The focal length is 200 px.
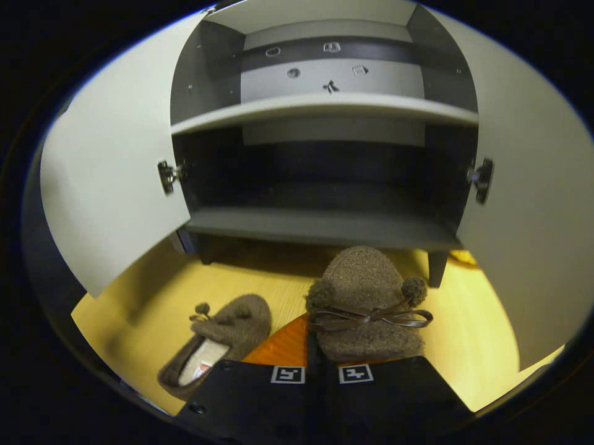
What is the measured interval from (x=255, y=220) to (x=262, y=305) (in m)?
0.147

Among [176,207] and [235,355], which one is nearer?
[235,355]

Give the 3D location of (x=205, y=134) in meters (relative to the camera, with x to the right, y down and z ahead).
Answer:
(-0.200, -0.211, 0.344)

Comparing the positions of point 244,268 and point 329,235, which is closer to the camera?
point 329,235

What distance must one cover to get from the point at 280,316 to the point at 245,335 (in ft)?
0.287

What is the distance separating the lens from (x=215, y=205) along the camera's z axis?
38.8 centimetres

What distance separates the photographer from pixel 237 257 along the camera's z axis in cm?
42.4

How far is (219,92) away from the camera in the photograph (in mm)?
350

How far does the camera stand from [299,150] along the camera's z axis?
0.501 metres

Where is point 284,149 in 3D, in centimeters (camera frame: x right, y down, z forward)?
(-3.7, -23.0, 50.9)

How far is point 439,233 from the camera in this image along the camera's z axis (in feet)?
0.729

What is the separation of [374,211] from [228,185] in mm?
350

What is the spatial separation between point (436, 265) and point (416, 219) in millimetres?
95

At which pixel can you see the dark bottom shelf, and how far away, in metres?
[317,228], 0.273 metres

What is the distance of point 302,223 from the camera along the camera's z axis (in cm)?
28.8

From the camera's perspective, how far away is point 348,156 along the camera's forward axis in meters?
0.476

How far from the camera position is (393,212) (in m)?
0.299

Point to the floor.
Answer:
(471, 334)

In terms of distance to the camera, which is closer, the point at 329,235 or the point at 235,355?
the point at 235,355
